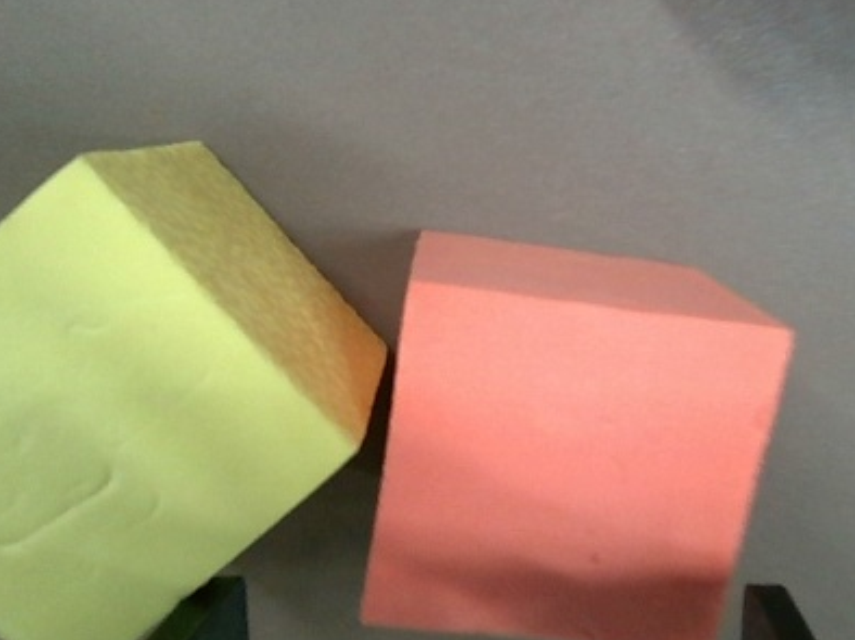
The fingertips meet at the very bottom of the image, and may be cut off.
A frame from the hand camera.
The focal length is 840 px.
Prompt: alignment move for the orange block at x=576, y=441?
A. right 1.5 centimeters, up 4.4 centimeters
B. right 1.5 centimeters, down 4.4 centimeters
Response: A

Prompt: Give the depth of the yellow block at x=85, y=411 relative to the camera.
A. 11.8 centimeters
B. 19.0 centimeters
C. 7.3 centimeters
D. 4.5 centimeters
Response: A

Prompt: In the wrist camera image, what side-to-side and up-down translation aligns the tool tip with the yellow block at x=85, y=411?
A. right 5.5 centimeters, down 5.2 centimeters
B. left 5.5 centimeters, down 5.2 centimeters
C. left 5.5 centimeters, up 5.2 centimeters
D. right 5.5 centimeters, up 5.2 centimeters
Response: C

